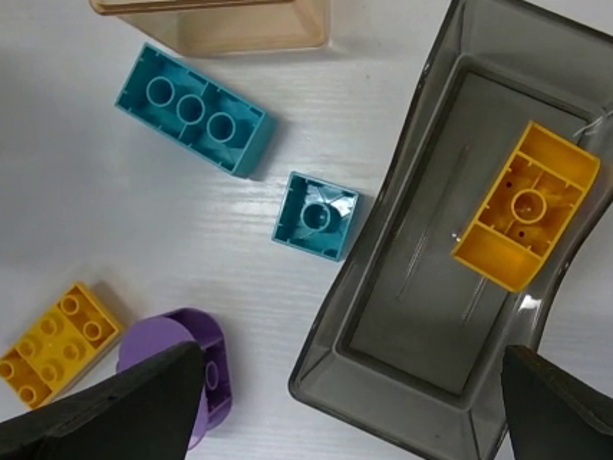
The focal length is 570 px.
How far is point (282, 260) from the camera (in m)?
0.269
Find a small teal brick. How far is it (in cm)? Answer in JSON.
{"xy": [317, 216], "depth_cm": 25.2}
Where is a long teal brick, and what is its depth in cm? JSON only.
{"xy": [197, 108], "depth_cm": 25.6}
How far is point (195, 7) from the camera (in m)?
0.200
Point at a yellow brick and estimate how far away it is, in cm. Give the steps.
Location: (59, 345)
Edges: (35, 322), (83, 373)
Span in the image = √((83 − 35)² + (373 − 322)²) = 70 px
True span ≈ 3.3 cm
Distance from the camera = focal length × true span / span in the image = 570 × 3.3 / 70 = 26.9 cm
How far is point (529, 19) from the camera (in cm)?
19.0
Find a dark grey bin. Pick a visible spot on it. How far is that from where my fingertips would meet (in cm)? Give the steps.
Where the fingertips would meet: at (349, 357), depth ≈ 14.9 cm
Dark grey bin: at (373, 305), depth ≈ 26.6 cm
Forward = object depth − fingertip depth = 26.6 − 14.9 = 11.7 cm
Right of the fingertips ≈ 0.7 cm
Down from the fingertips ≈ -0.9 cm
Distance = √(forward² + right² + down²) = √(11.7² + 0.7² + (-0.9)²) = 11.8 cm
